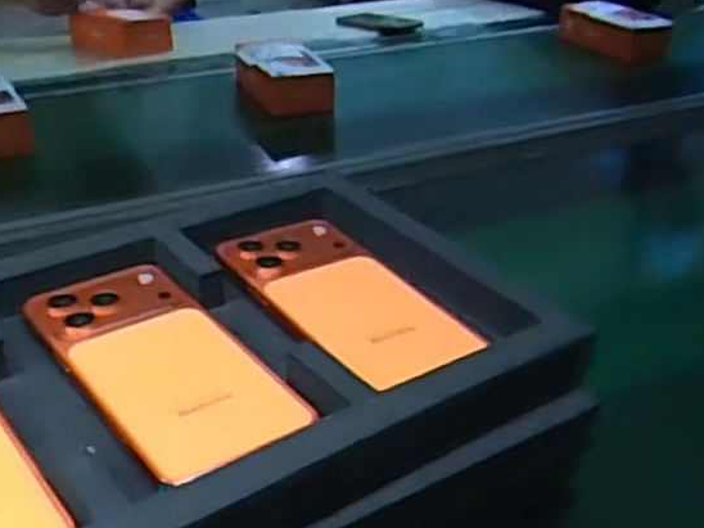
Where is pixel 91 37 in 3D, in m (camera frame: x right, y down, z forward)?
(-0.419, -0.364, 1.497)

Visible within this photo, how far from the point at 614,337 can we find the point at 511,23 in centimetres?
62.6

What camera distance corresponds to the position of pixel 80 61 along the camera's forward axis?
1.55 metres

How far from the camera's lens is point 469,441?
0.40m

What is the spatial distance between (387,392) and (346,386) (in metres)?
0.02

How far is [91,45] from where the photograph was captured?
1.50 meters

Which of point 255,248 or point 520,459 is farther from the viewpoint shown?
point 255,248

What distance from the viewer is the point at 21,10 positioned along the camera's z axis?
1544 mm

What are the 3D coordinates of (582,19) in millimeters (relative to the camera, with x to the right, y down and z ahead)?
(371, -392, 1489)

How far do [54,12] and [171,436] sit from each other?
1315 millimetres

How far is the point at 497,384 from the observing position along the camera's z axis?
40.1cm

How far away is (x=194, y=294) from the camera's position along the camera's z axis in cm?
47.4

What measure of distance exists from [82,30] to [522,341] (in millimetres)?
1266

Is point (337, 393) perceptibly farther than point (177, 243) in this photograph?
No

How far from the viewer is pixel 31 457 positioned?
370mm

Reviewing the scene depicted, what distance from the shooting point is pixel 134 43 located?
140.9 centimetres

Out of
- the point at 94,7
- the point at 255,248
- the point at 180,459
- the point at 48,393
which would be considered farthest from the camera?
the point at 94,7

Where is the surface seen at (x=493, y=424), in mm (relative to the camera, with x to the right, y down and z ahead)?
(63, 72, 407)

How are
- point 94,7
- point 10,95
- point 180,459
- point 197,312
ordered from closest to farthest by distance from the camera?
point 180,459
point 197,312
point 10,95
point 94,7

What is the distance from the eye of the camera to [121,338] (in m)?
0.44

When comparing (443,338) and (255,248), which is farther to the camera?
(255,248)

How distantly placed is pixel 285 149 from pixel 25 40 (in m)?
0.57

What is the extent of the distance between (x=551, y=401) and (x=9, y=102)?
0.89 m
